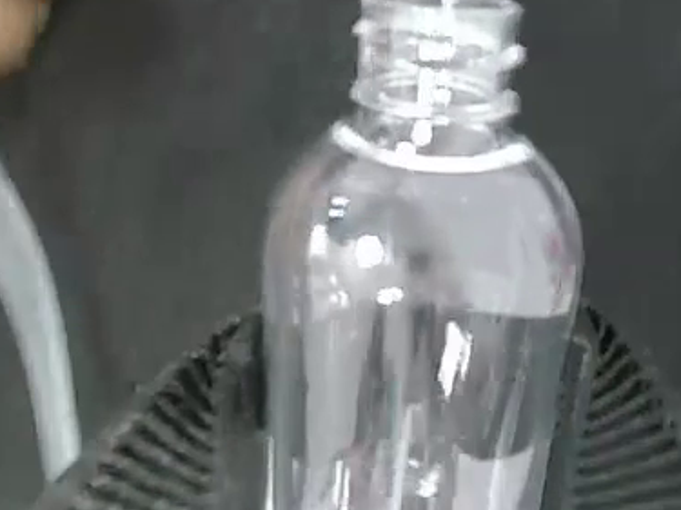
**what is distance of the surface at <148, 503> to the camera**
9.5 cm

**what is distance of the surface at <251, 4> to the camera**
18.8 cm

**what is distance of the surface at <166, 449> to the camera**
10.3 cm

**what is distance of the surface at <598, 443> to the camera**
9.9 cm

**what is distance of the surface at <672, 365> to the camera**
19.0 cm

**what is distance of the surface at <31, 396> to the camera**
18.9 cm

